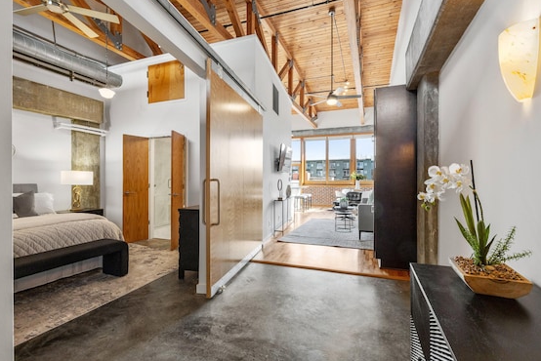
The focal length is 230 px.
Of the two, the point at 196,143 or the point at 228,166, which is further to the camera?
the point at 196,143

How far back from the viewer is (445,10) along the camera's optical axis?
156cm

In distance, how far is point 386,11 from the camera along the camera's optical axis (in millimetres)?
4280

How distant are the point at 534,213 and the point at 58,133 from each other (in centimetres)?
670

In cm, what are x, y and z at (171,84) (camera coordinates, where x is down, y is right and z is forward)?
(-191, -194, 479)

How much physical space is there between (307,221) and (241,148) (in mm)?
3928

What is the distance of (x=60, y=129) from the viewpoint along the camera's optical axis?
4.89 metres

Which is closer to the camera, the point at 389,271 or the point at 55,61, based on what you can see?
the point at 389,271

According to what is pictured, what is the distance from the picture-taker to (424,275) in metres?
1.17

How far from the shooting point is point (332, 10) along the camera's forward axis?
4176mm

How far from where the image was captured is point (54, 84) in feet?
15.5

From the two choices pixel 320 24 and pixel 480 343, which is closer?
pixel 480 343

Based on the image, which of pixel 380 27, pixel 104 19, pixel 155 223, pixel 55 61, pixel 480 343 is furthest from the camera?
pixel 155 223

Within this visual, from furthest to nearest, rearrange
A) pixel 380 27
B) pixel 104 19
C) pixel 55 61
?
pixel 380 27 → pixel 55 61 → pixel 104 19

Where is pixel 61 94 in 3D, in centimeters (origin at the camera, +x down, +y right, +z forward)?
(-166, -399, 478)

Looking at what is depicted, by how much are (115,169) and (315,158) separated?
7.22 metres

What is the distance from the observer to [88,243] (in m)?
3.00

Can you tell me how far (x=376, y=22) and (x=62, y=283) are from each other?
661 centimetres

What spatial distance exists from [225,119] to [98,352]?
228 cm

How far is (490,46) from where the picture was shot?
4.61 ft

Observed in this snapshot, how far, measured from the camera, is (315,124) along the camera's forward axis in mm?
9521

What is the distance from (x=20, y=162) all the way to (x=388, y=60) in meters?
8.11

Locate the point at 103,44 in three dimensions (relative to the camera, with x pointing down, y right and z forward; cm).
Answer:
(-278, -338, 502)
